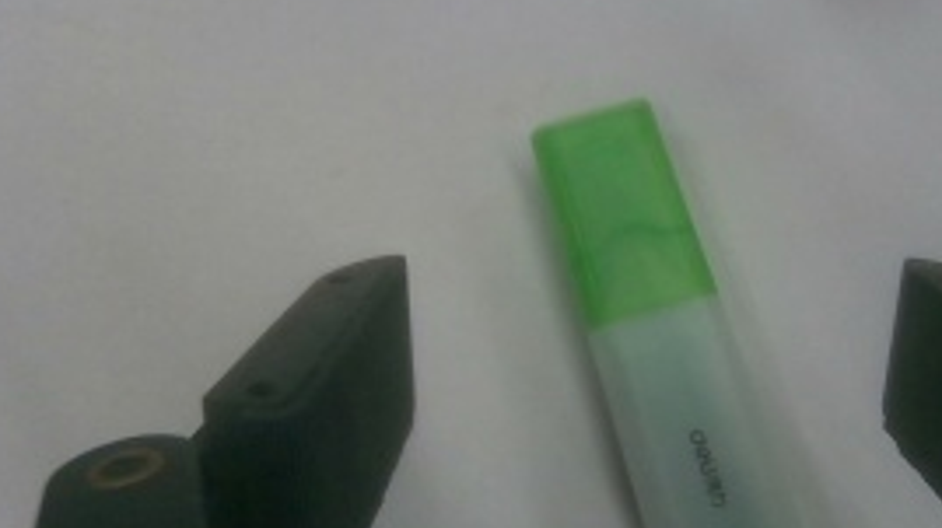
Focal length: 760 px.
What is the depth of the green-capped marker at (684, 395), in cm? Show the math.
True size ≈ 2.5 cm
Edge pixels: (611, 417), (748, 377)
Size in the image = √((748 − 611)² + (417 − 377)²) = 143 px
Depth = focal length × true size ÷ size in the image = 760 × 2.5 ÷ 143 = 13.3 cm
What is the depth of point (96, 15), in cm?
16.9
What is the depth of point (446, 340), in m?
0.146
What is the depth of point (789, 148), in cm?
15.7
